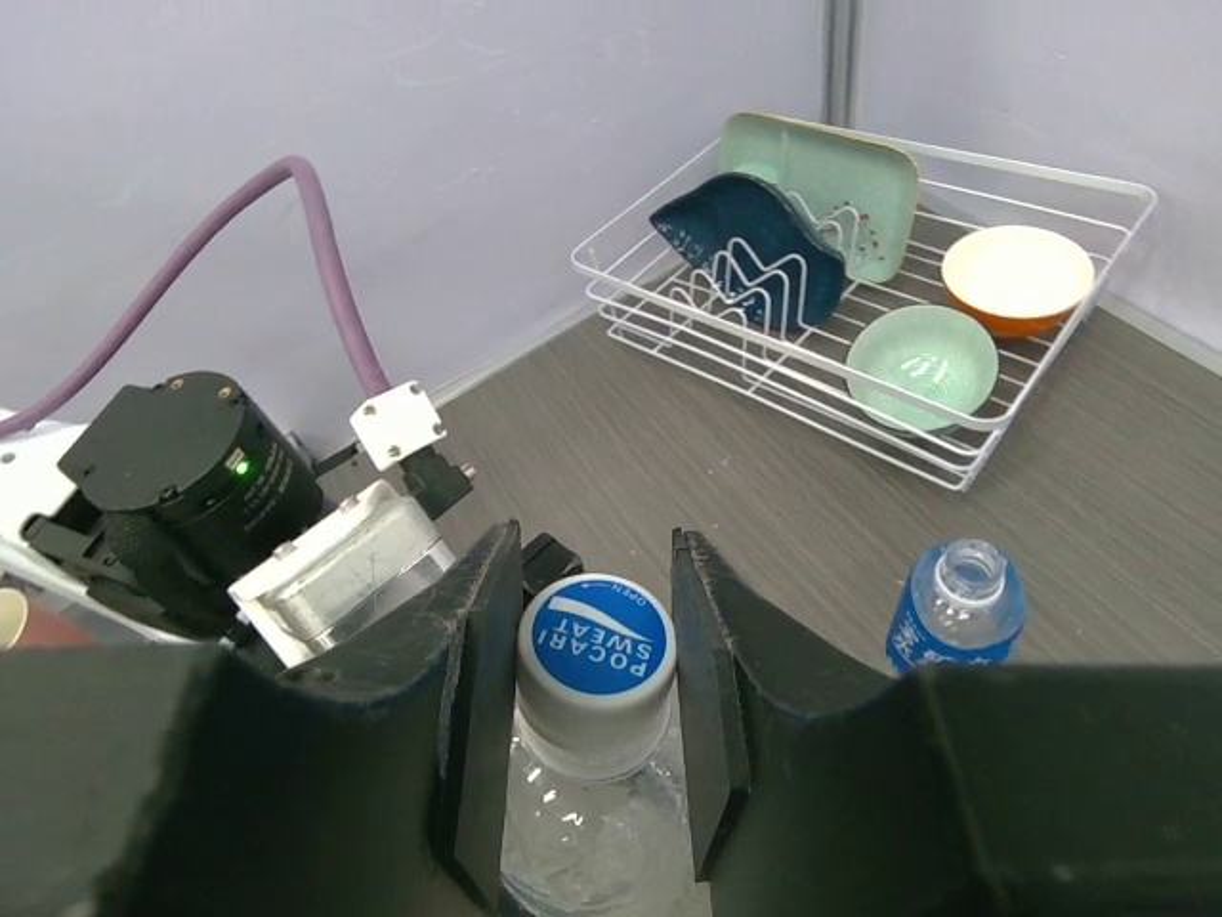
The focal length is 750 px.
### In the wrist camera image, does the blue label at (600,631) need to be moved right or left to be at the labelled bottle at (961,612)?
right

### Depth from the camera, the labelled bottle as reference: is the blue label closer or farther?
closer

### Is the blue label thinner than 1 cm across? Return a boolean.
false

